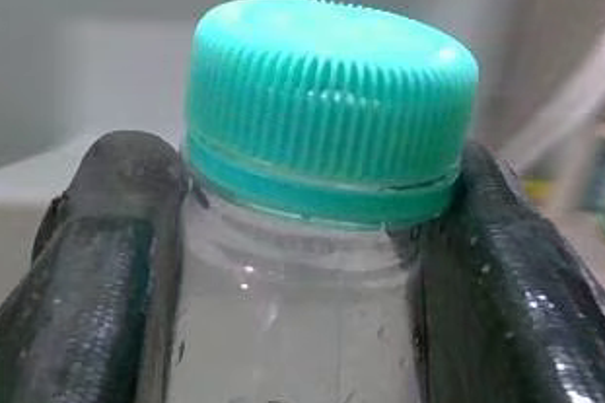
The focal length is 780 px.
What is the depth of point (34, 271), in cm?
6.9
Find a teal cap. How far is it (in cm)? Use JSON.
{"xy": [333, 108], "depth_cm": 7.3}
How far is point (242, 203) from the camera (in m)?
0.080
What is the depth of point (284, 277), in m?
0.084
